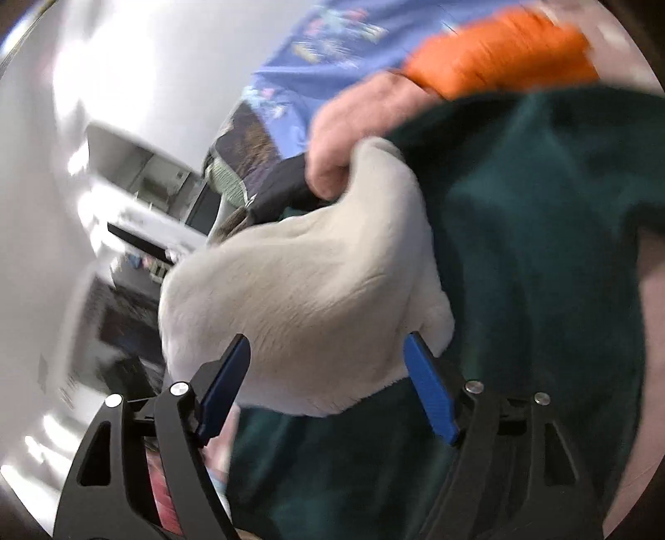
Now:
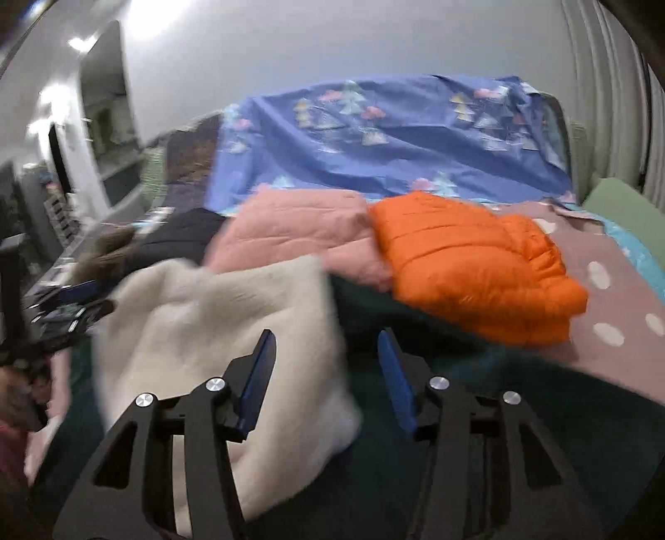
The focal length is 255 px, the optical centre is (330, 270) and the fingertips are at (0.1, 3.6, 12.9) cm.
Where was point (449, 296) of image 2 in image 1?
[473, 74]
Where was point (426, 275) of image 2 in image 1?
[452, 69]
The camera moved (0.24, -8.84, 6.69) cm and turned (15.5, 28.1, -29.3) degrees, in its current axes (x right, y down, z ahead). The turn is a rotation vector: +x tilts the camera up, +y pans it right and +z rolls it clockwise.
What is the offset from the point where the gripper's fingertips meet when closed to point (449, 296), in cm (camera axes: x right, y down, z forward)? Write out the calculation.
In image 1: (473, 74)
Lens distortion: too large to triangulate
Depth ≈ 19.5 cm
Right of the camera ≈ 9.9 cm
Down from the camera ≈ 2.2 cm
Offset = (right, down, depth) − fingertips = (9.9, 2.2, 19.5) − (0.1, 3.6, 12.9) = (9.8, -1.4, 6.6) cm
Between the fingers? no
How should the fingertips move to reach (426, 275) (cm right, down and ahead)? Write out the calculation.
In image 1: (452, 69)
Lens distortion: too large to triangulate
Depth ≈ 20.8 cm
Right of the camera ≈ 8.2 cm
Down from the camera ≈ 0.5 cm
Offset = (right, down, depth) − fingertips = (8.2, 0.5, 20.8) − (0.1, 3.6, 12.9) = (8.1, -3.1, 7.9) cm
Between the fingers? no
